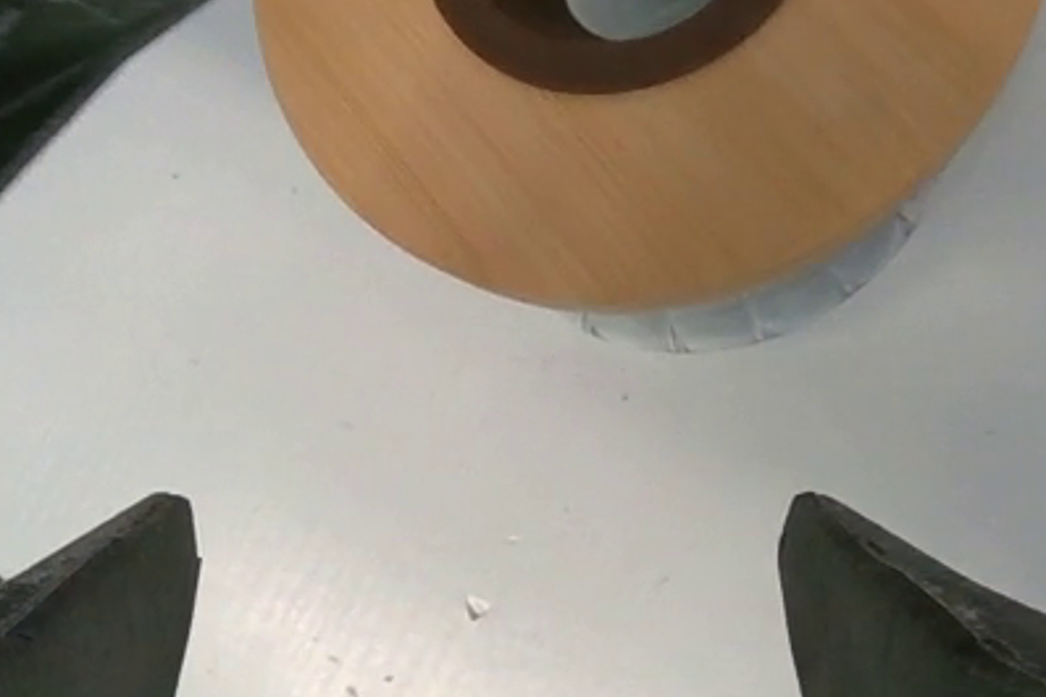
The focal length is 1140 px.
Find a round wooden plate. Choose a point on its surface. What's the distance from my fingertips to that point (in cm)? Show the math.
Where the fingertips would meet: pixel (489, 518), depth ≈ 14.9 cm
Round wooden plate: pixel (611, 177), depth ≈ 16.0 cm
Ahead = object depth - fingertip depth = 16.0 - 14.9 = 1.1 cm
Right of the fingertips ≈ 1.7 cm
Down from the fingertips ≈ -4.7 cm
Distance = √(ahead² + right² + down²) = √(1.1² + 1.7² + (-4.7)²) = 5.1 cm
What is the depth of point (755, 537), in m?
0.252
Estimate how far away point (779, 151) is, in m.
0.153
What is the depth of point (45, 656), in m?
0.097
